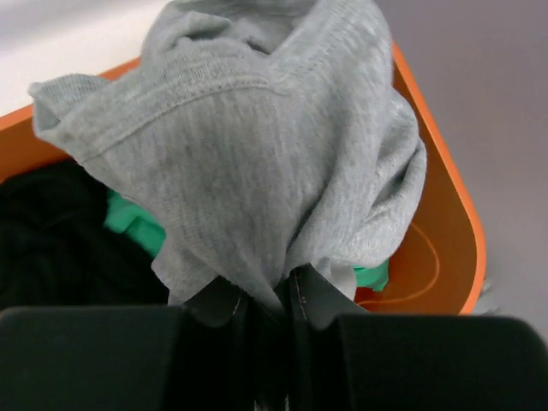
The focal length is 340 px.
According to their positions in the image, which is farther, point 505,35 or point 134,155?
point 505,35

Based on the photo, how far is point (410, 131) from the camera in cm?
13.9

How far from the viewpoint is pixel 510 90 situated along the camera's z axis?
27.1cm

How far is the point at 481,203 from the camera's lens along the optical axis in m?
0.365

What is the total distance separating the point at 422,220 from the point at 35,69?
442 mm

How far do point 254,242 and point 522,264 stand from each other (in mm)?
378

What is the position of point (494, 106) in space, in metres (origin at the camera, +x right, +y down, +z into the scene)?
(0.194, -0.091, 0.292)

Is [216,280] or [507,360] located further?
[216,280]

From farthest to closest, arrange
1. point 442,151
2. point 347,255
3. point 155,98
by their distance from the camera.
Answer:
point 442,151 > point 347,255 > point 155,98

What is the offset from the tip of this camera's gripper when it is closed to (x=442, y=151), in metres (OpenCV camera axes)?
(0.124, -0.060, 0.094)

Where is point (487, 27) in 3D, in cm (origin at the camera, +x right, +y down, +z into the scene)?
(17.0, -14.5, 26.4)

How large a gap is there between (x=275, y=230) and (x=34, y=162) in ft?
0.829

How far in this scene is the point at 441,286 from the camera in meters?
0.272

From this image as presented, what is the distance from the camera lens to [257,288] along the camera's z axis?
8.9 cm

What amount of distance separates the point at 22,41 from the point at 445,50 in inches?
17.69

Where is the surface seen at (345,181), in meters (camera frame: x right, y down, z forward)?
(0.023, -0.009, 0.108)

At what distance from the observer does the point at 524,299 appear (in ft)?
1.247

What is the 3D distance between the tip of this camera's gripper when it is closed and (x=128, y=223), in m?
0.155

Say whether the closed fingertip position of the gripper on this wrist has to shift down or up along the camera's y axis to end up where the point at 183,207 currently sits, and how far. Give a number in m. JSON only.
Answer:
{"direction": "up", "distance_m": 0.018}

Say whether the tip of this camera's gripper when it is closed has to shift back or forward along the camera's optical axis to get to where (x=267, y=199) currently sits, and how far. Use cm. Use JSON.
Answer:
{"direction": "back", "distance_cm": 4.8}

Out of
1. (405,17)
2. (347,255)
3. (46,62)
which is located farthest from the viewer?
(46,62)

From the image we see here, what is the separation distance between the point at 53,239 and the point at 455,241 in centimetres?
30.8

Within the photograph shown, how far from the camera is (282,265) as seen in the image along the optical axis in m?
0.104

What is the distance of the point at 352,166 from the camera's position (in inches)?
4.27

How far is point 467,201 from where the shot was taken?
0.248 meters

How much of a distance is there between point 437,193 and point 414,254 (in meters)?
0.070

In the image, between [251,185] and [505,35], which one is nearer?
[251,185]
